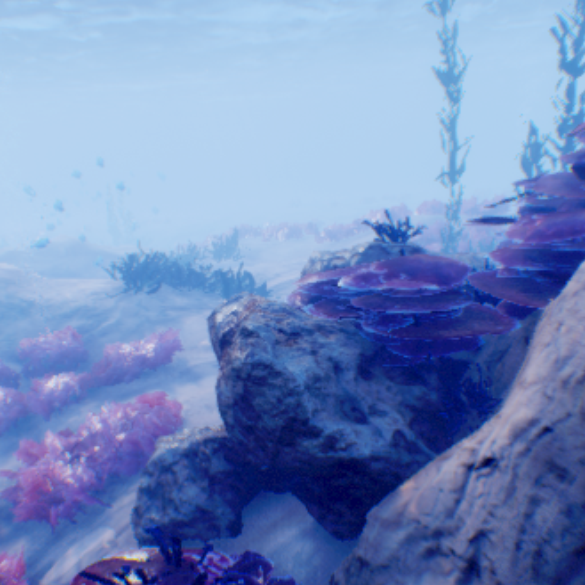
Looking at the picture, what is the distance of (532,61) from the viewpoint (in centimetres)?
6948

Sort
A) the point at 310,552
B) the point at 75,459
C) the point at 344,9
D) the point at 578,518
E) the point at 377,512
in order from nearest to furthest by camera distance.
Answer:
the point at 578,518 → the point at 377,512 → the point at 310,552 → the point at 75,459 → the point at 344,9

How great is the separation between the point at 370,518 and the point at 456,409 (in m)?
1.58

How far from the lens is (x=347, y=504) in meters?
4.42

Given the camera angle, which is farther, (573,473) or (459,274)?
(459,274)

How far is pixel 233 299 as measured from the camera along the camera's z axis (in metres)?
5.72

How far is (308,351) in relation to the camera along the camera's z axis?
15.3 ft

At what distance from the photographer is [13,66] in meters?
41.6

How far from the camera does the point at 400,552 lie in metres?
3.41

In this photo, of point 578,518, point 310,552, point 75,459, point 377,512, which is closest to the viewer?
point 578,518

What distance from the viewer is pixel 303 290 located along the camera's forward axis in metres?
6.11

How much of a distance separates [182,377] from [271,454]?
5531mm

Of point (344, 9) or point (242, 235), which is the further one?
point (344, 9)

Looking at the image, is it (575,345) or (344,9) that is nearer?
(575,345)

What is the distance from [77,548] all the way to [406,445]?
361 centimetres

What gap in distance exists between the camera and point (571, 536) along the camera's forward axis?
9.51 feet

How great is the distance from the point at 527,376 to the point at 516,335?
1.55 meters

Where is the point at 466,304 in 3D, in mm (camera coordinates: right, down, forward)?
(1483, 123, 4911)

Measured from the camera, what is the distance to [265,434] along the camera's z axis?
180 inches

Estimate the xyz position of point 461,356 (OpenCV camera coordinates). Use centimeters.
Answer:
(163, 64, 553)

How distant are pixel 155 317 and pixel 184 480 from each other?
24.3 ft

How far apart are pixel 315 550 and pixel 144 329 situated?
26.5 feet

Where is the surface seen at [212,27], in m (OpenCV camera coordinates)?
(-4.90, -15.93, 35.18)
